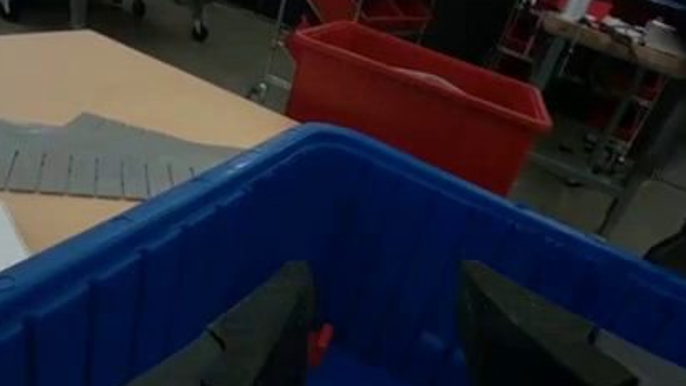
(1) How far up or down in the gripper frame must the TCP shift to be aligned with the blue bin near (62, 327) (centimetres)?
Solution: 7.2 cm down
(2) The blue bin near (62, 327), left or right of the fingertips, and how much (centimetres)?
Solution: 12.4 cm left
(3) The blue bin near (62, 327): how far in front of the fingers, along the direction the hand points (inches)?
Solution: 3.6 in
